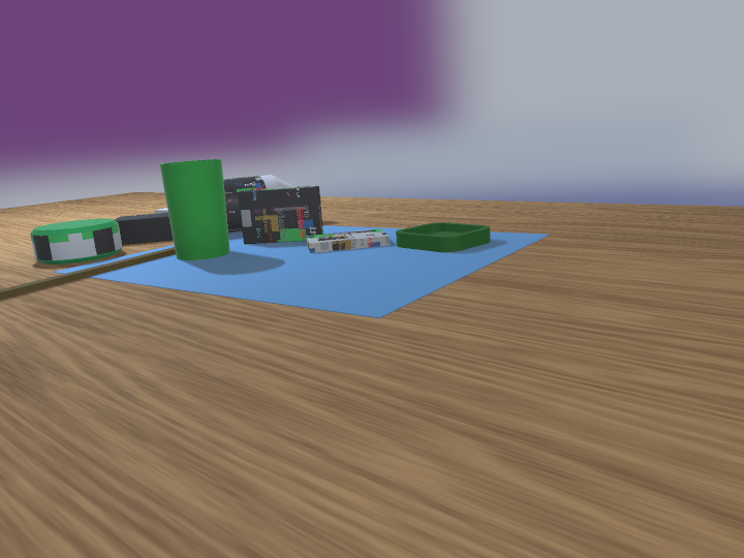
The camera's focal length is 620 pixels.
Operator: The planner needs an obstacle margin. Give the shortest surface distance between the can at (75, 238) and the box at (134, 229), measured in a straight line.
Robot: 2 centimetres
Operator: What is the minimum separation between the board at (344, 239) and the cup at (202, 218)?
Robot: 8 centimetres
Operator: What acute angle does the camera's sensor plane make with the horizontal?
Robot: 77°
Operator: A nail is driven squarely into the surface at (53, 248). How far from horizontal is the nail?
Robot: 0°
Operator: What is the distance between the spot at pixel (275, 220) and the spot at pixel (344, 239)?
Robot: 10 centimetres
